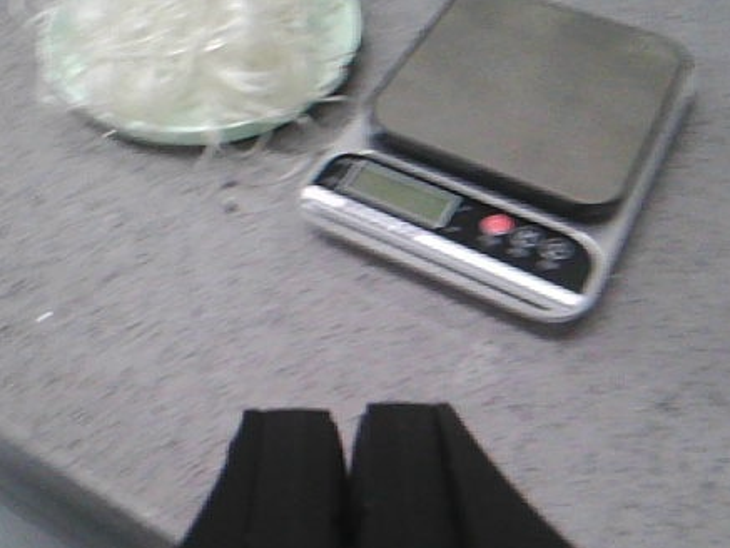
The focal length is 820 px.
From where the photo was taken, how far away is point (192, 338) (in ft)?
1.210

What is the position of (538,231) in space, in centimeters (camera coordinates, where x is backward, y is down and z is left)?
(-38.5, -2.0, -8.0)

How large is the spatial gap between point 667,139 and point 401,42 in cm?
16.8

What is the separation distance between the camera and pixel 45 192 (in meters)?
0.420

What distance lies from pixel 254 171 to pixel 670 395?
0.751 feet

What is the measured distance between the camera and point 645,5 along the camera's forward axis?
540mm

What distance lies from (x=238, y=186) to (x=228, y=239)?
37 mm

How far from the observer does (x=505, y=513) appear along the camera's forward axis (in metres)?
0.088

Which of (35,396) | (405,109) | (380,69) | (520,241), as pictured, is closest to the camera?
(35,396)

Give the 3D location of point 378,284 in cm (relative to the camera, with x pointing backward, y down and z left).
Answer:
(-39.1, 0.5, -0.6)

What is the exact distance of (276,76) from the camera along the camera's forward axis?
1.376 feet

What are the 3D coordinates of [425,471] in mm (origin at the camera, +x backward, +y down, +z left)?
(-99, 23, -7)

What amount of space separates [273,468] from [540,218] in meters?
0.312

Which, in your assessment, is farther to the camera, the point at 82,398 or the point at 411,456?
the point at 82,398

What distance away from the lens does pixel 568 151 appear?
40.0 cm

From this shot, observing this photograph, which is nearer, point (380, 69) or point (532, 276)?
point (532, 276)

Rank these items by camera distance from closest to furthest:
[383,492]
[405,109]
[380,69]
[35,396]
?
[383,492], [35,396], [405,109], [380,69]

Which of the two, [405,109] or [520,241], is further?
[405,109]

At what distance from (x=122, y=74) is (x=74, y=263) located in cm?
10.1

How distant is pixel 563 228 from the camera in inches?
15.25

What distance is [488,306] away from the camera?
15.19 inches

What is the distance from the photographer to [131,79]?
0.416 meters

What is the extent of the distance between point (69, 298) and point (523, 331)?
0.210m
